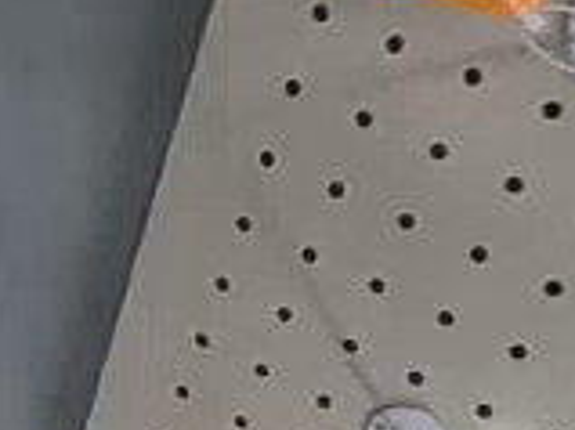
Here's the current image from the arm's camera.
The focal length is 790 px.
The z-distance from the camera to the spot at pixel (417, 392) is 31.0 centimeters.
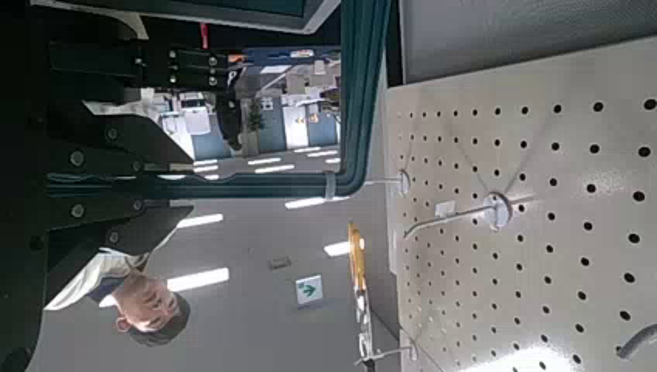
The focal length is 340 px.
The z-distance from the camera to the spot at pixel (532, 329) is 31.1 centimeters.
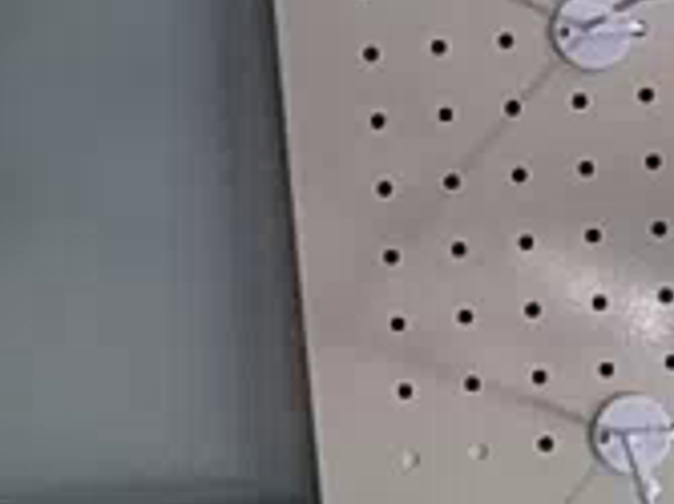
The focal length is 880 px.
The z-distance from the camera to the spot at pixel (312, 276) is 37.9 centimeters.
